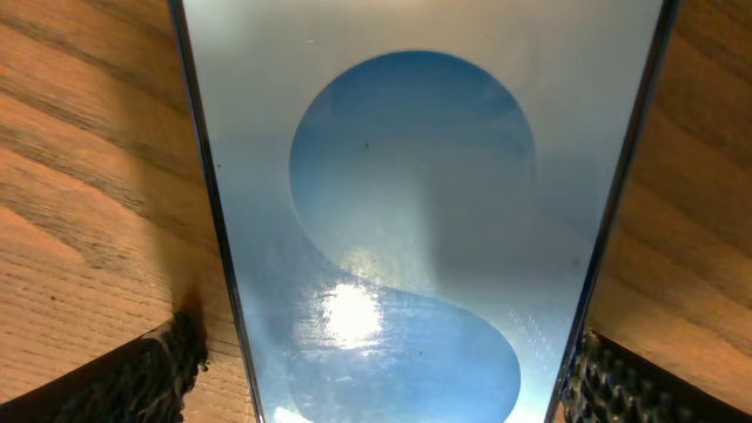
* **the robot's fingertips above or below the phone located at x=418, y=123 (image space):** below
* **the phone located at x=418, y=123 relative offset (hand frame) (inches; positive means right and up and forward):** [0.3, 2.2, 0.0]
